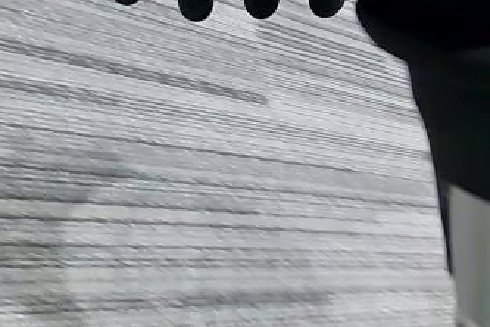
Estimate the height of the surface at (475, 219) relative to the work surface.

approximately 29.2 cm

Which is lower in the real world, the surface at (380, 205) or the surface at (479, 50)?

the surface at (380, 205)

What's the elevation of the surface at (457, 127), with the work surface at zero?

approximately 29.9 cm

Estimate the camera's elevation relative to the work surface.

approximately 33.0 cm

